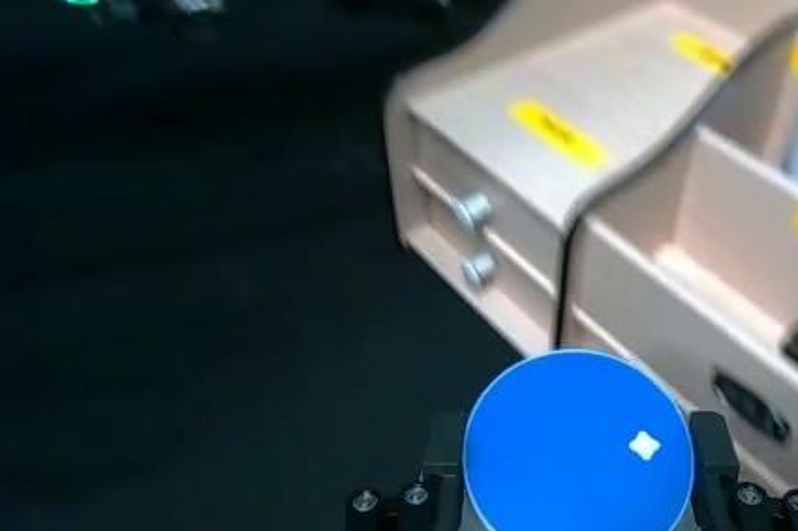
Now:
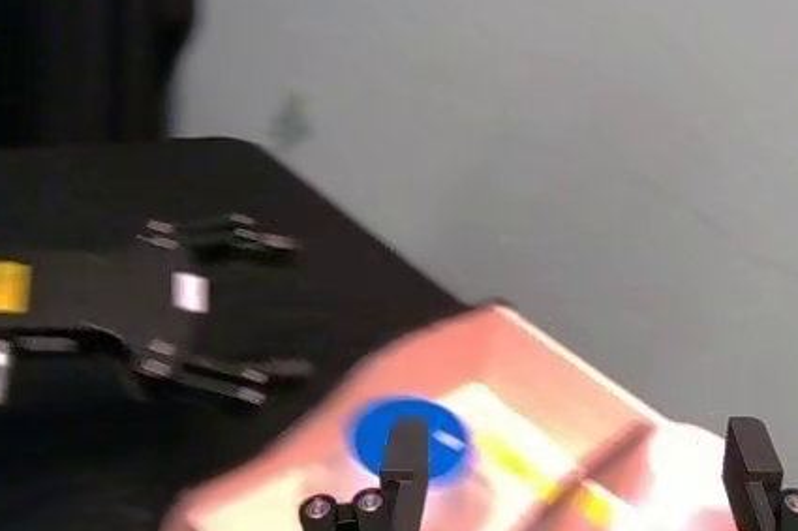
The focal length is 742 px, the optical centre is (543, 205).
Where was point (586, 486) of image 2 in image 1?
[791, 35]
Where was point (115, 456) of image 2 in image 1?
[337, 109]
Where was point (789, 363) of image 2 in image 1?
out of view
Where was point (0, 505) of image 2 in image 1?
[255, 146]
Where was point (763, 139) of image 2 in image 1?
out of view
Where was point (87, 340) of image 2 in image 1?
out of view
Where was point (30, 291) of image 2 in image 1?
out of view
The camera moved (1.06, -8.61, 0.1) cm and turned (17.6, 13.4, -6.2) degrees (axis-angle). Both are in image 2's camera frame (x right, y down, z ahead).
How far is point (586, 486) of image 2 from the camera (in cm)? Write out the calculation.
In image 1: (791, 35)
Lens distortion: small
With the camera's turn undone = (791, 35) rotated by (-17.6, -13.4, 6.2) degrees = (609, 286)
Disparity in y = 286 - 486 = -200 px
Pixels from centre = 286 - 205 = 81 px
Depth = (focal length × move down - pixels from centre × move ahead) / disparity = (742 × (-8.61) - 81 × 0.1) / (-200) = (-6388.62 - 8.1) / (-200) = -6396.72 / (-200) = 32.0 cm
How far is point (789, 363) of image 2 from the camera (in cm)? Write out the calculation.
In image 1: out of view, so can't triangulate
Estimated depth ≈ 48.4 cm
